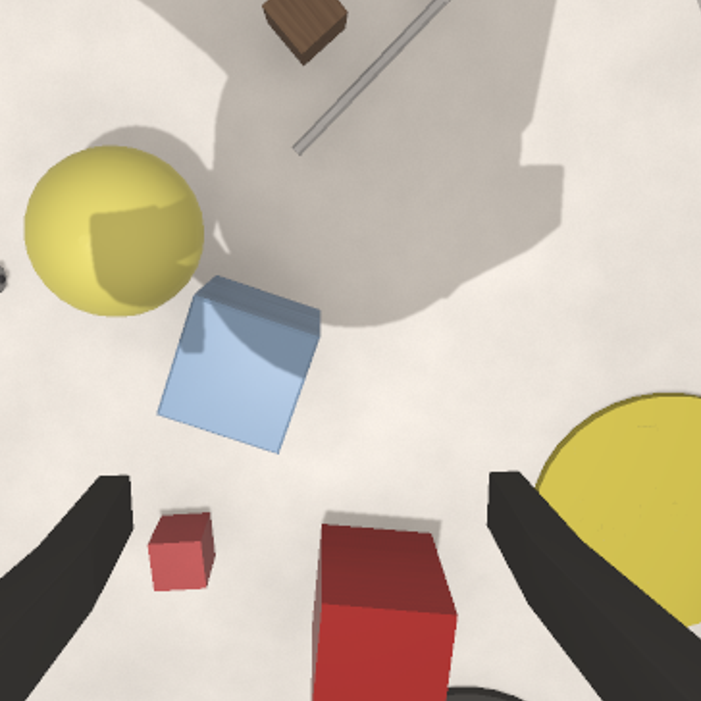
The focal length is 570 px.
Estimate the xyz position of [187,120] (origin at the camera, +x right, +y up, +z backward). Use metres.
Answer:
(-0.061, 0.086, -0.198)

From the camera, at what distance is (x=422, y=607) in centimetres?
20.9

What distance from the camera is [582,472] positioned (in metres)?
0.243

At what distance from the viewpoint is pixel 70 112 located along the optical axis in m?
0.195

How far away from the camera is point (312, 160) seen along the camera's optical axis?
205 mm

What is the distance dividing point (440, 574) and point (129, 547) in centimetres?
12.8

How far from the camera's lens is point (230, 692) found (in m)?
0.269

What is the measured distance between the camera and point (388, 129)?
0.668 ft

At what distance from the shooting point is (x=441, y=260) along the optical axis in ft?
0.718

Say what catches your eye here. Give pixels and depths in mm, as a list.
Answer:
- block (241, 363): 182 mm
- ball (114, 232): 155 mm
- hex key (389, 51): 192 mm
- cube (380, 628): 208 mm
- coaster (675, 499): 248 mm

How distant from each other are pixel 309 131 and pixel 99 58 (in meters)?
0.082

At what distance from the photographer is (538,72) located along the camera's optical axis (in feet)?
0.659

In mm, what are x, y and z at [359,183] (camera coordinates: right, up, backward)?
(3, 64, -209)
